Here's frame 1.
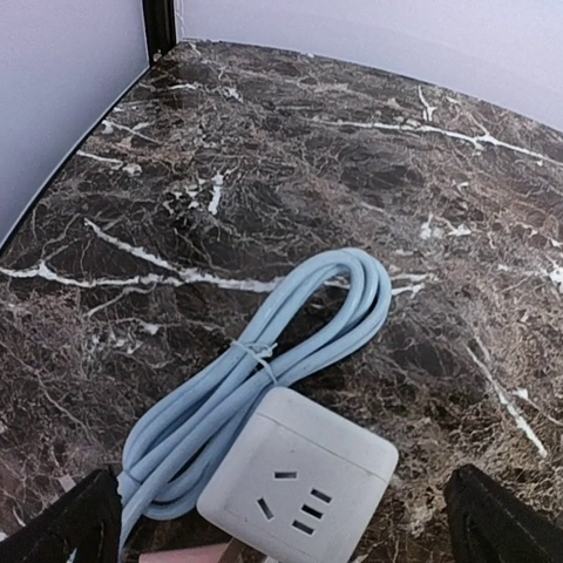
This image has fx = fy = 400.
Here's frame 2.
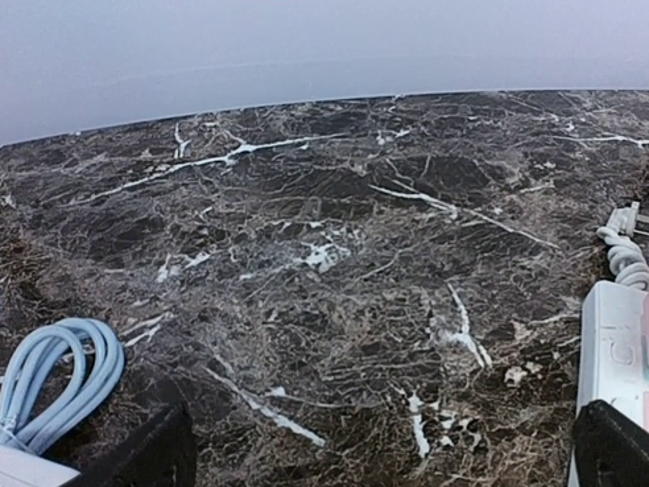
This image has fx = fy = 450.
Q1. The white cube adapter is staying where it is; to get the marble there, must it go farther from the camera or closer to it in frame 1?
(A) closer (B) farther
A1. (A) closer

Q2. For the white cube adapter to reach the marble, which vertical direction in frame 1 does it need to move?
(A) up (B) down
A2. (A) up

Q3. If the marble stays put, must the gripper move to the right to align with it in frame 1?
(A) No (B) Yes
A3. (A) No

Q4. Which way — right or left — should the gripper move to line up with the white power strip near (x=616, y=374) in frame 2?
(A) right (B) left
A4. (A) right

